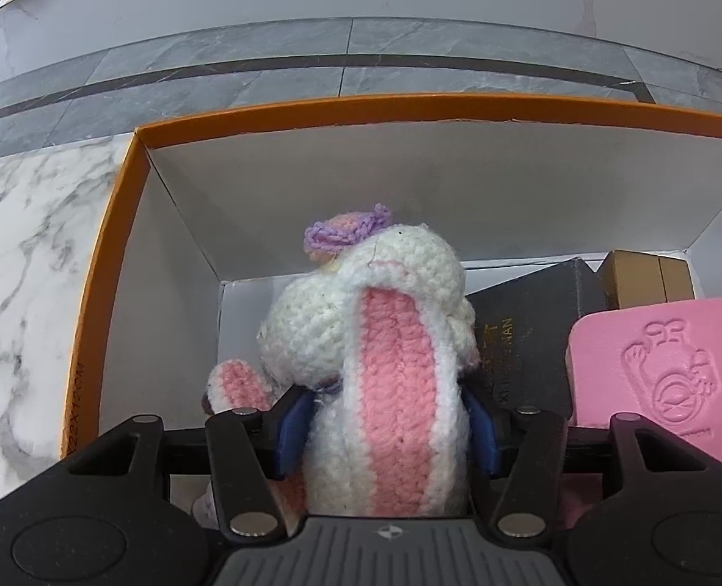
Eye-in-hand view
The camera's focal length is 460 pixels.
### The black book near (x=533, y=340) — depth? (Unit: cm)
15.3cm

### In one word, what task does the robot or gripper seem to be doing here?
Grasping

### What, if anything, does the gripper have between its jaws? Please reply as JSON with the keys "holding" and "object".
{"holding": true, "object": "white and pink crocheted stuffed toy"}

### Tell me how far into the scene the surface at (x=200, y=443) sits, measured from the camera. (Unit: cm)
9.1cm

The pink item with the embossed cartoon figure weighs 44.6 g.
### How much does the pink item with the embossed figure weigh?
It weighs 44.6 g.

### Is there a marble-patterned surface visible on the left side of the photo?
Yes, a white surface with grey marble veining is visible on the left.

